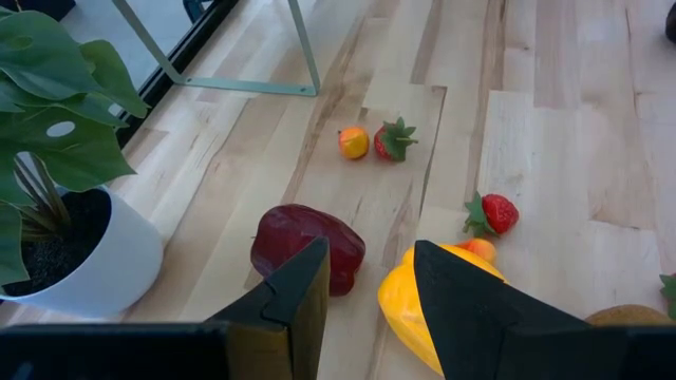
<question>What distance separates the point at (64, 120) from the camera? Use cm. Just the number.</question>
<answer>17</answer>
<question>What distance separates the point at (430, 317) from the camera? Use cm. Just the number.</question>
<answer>9</answer>
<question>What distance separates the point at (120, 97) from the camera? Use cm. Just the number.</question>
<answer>21</answer>
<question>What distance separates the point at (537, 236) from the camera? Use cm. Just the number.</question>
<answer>27</answer>
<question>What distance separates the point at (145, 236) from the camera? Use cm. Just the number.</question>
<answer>29</answer>
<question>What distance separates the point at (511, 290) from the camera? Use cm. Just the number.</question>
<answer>7</answer>
